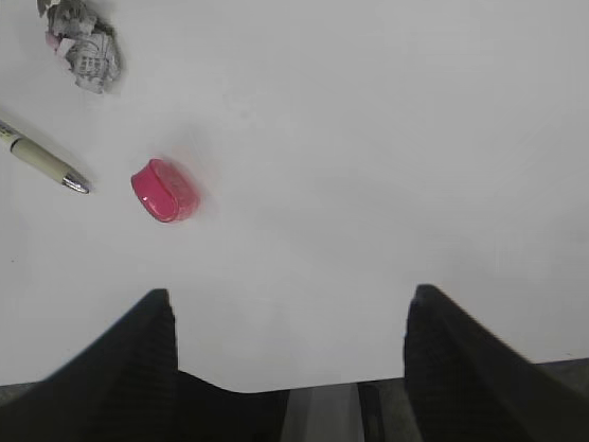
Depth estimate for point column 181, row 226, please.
13.3in

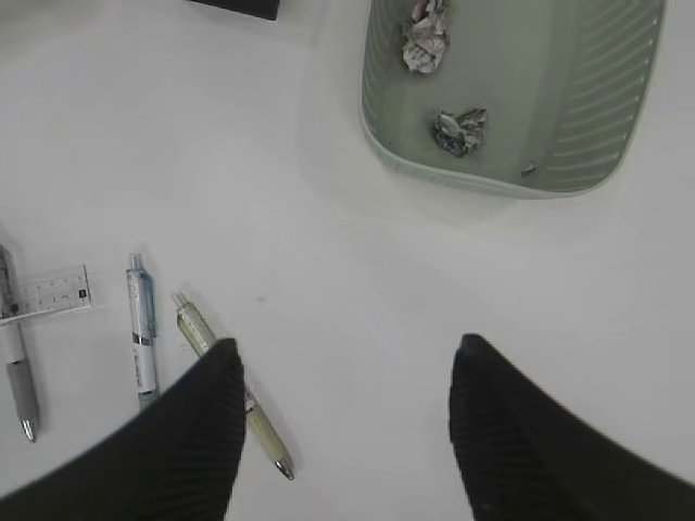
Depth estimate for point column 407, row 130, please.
14.9in

